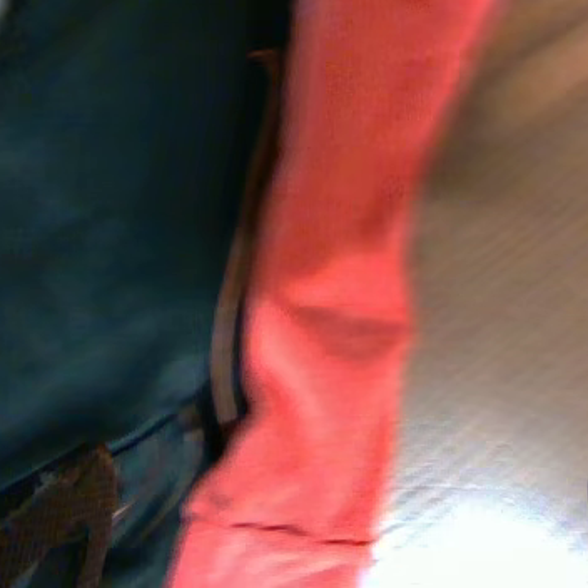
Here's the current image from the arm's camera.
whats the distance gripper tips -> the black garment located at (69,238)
Roughly 0.151m.
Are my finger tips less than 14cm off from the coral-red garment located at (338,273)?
yes
